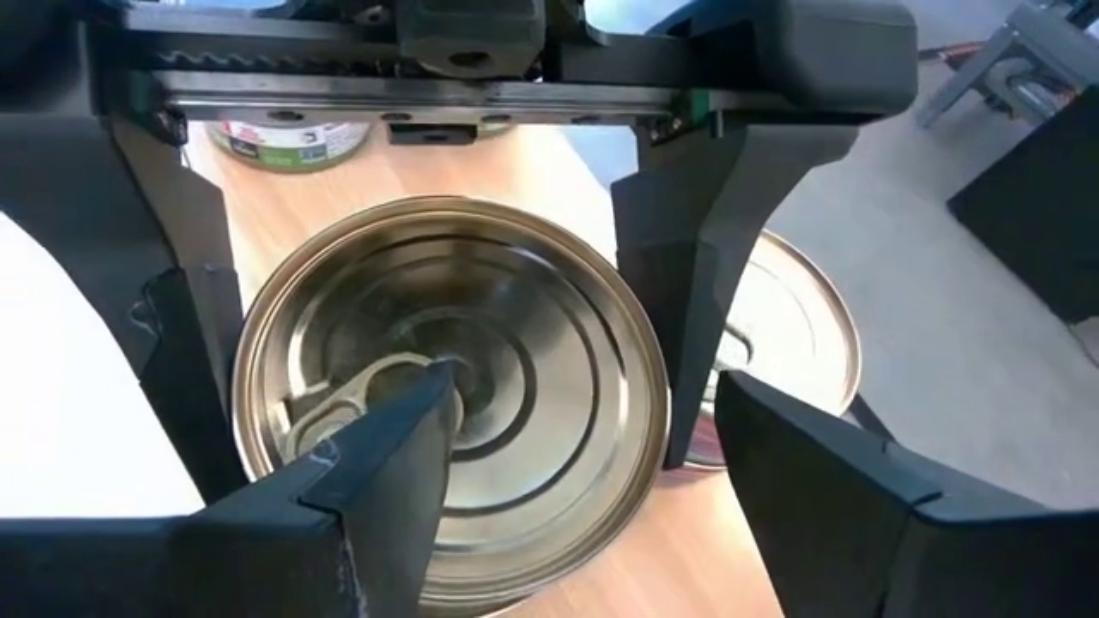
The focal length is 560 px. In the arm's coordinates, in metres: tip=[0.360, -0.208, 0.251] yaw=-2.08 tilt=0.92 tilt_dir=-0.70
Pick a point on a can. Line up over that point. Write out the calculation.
Can: at (440, 277)
Spot straight below the gripper: (597, 407)
Error right in the image ≈ -0.033 m
Error up in the image ≈ 0.024 m
Image right, in the arm's axes = (cos(yaw), sin(yaw)) = (cos(-2.08), sin(-2.08)) = (-0.487, -0.873)
Image up, in the arm's axes = (-sin(yaw), cos(yaw)) = (0.873, -0.487)
Move = error right * image right + error up * image up = -0.033 * (-0.487, -0.873) + 0.024 * (0.873, -0.487) = (0.037, 0.017) m
Target = tip + move = (0.360, -0.208) + (0.037, 0.017) = (0.397, -0.191) m
Distance to move = sqrt(0.037^2 + 0.017^2) = 0.041 m
Lined up to begin with (within 0.02 m)? 0.041 >= 0.02, so no
